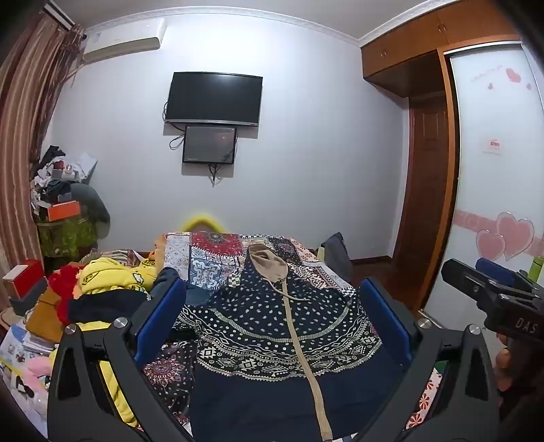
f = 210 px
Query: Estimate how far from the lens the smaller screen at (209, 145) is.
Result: ~143.7 centimeters
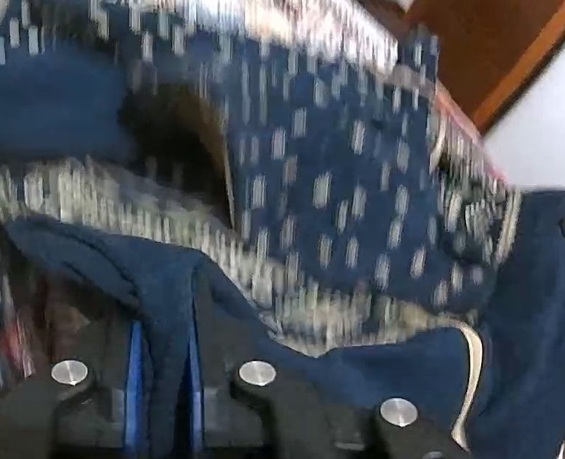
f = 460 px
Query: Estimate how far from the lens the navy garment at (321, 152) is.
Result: ~29.1 centimeters
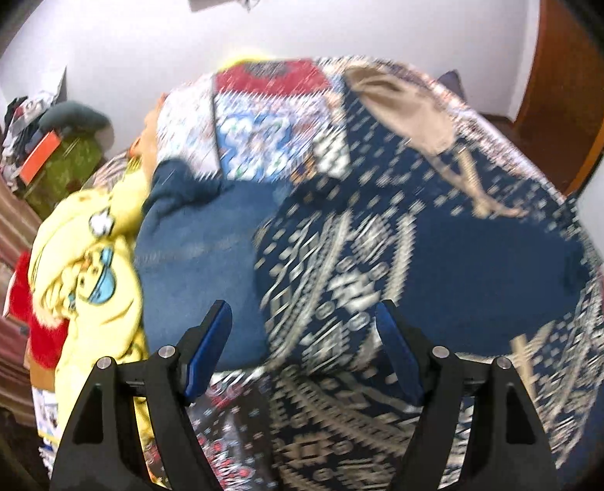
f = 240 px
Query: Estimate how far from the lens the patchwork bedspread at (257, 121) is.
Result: ~35.7 centimeters
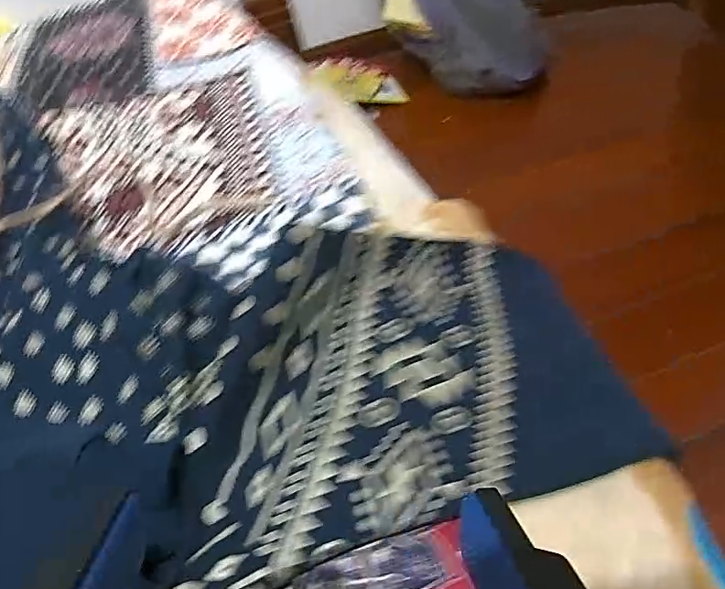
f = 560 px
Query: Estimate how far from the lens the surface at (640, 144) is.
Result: ~111.0 centimeters
